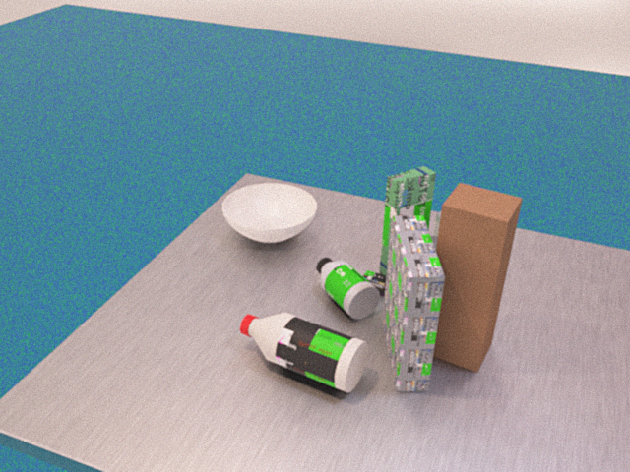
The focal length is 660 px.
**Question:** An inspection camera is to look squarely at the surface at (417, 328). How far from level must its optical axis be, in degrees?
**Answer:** 0°

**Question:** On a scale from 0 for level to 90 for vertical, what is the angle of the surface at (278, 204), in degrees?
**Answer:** 45°

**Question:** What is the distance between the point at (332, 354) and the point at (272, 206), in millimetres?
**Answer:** 468 mm

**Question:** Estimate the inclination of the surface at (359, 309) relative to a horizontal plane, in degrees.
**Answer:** 90°

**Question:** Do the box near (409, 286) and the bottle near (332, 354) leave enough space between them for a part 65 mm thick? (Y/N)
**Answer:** N

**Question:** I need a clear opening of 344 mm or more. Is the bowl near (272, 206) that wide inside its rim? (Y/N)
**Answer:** N

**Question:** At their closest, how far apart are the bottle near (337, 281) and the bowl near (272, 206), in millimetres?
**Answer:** 92 mm

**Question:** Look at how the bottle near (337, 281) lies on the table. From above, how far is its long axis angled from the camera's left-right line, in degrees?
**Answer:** 59°

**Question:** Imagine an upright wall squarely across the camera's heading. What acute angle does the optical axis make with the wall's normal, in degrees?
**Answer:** 32°

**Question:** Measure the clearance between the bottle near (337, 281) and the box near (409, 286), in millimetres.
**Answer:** 24 mm

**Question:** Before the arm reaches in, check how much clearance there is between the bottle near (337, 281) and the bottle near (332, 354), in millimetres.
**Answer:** 77 mm

